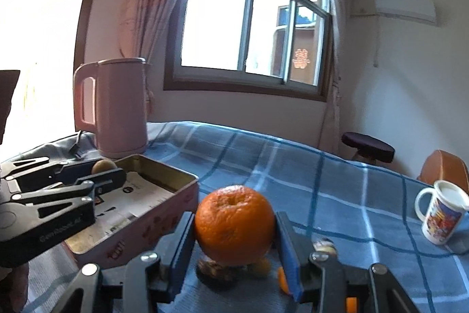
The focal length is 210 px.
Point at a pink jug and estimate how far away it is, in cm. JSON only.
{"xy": [108, 102], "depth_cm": 38.7}
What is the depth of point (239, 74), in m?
1.496
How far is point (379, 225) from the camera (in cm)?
28.4
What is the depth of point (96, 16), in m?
0.714
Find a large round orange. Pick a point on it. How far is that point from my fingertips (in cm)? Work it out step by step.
Where the fingertips would meet: at (234, 221), depth ≈ 12.9 cm
Large round orange: at (234, 222), depth ≈ 9.8 cm
Forward = object depth − fingertip depth = 9.8 − 12.9 = -3.1 cm
Right of the fingertips ≈ 0.0 cm
Down from the fingertips ≈ -0.8 cm
Distance = √(forward² + right² + down²) = √((-3.1)² + 0.0² + (-0.8)²) = 3.2 cm
